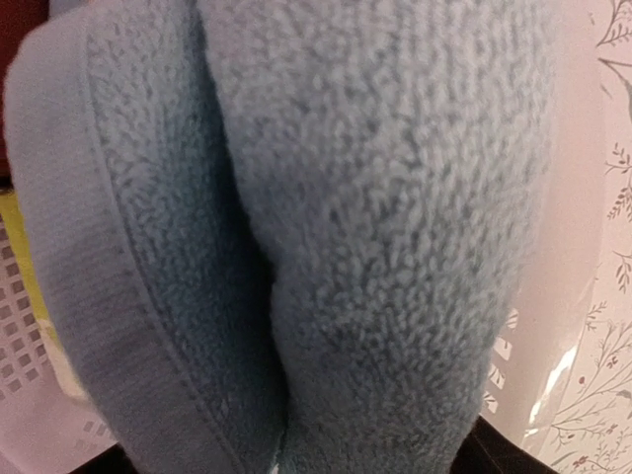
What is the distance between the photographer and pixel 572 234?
0.525 feet

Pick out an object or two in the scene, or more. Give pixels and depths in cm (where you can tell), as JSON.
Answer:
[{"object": "yellow roll", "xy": [22, 252], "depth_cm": 12.7}, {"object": "pale blue towel", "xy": [375, 227]}]

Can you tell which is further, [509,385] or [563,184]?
[509,385]

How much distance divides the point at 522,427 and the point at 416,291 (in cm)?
25.4

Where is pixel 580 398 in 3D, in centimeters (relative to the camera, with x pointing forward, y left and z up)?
(18.8, -21.4, -13.3)

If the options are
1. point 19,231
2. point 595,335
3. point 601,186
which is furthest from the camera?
point 595,335

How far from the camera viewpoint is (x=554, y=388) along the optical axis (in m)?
0.187

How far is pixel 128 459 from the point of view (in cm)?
5.2

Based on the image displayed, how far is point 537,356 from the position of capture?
181mm

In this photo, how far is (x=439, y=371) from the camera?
0.051m

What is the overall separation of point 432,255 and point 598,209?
0.633 ft

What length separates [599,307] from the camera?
6.68 inches

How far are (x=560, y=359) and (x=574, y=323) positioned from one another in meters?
0.029

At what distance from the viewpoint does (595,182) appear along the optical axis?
0.151 m

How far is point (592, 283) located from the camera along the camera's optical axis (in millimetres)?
166

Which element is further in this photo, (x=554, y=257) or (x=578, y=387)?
(x=578, y=387)

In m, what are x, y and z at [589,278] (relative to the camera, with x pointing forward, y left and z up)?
(0.166, -0.178, -0.030)

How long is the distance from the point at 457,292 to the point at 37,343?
22.0cm
